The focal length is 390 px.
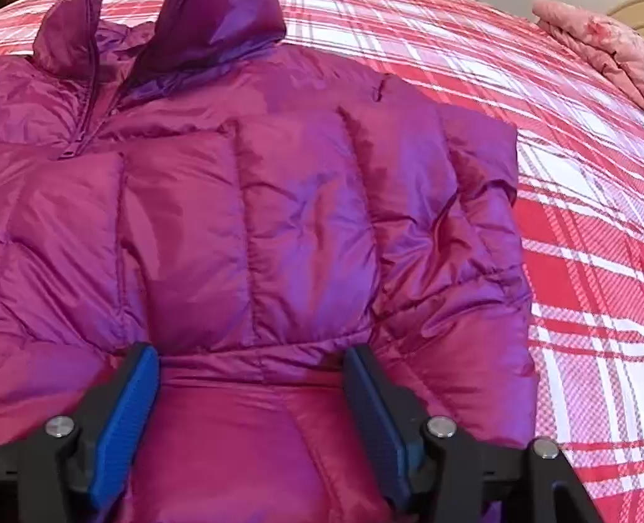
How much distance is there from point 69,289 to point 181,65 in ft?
0.453

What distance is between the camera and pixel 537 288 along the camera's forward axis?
0.166m

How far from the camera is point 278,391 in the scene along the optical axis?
0.107 metres

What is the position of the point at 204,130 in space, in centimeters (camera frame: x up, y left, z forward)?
(5.8, 5.0, 15.6)

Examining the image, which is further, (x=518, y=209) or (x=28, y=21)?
(x=28, y=21)

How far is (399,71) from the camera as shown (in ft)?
0.997

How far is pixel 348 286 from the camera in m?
0.118

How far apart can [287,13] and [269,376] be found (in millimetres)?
431

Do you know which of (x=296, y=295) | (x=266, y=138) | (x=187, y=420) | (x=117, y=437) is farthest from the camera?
(x=266, y=138)

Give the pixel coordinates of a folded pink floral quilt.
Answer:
[633, 60]

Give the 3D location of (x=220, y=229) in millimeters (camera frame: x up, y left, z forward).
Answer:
(10, 32, 118)

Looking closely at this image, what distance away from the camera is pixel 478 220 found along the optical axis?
134 millimetres

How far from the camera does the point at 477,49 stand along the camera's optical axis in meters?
0.425

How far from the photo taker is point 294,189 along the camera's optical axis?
12.9 centimetres

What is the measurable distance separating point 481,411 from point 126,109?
20.5cm

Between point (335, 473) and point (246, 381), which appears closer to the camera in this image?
point (335, 473)

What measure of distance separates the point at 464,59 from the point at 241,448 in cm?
43.9

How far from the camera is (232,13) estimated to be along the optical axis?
173 mm
